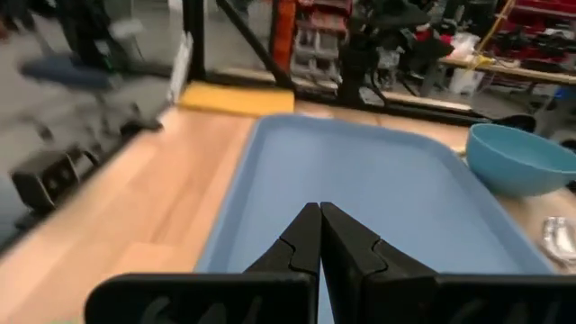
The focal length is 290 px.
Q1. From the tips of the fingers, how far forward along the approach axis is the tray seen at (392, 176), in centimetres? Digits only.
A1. 32.0

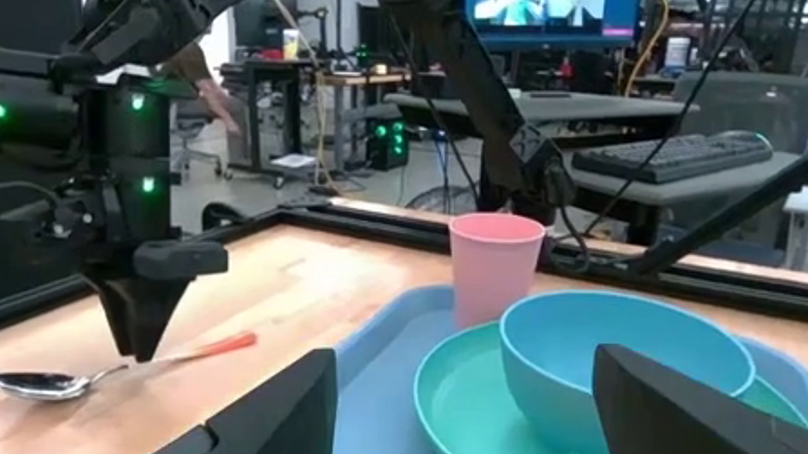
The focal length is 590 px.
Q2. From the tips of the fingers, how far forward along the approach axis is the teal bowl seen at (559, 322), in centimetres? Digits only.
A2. 29.7

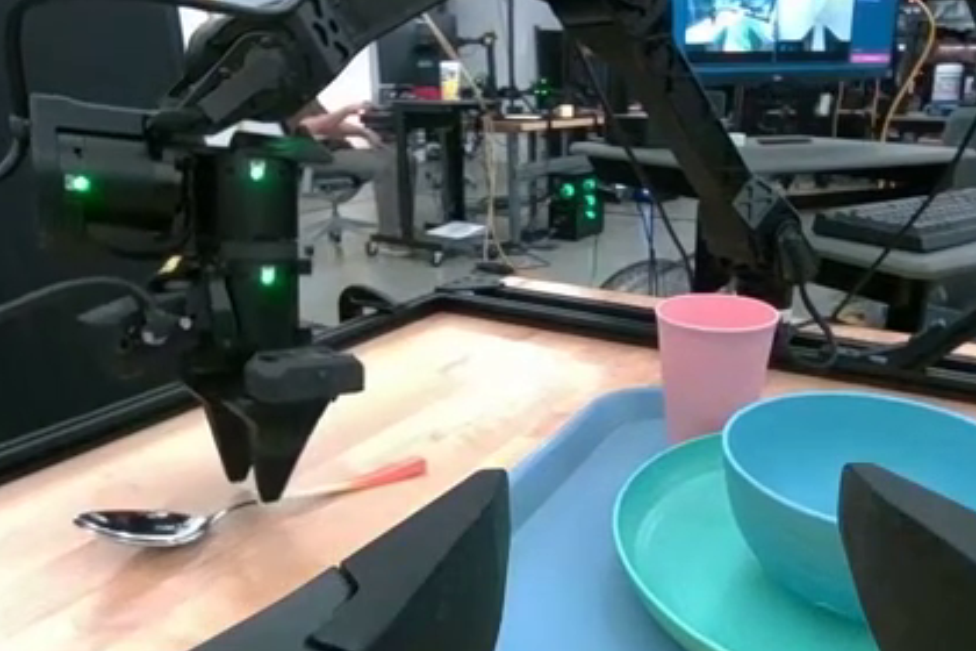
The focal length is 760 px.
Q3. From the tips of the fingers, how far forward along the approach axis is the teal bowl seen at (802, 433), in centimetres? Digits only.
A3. 29.7

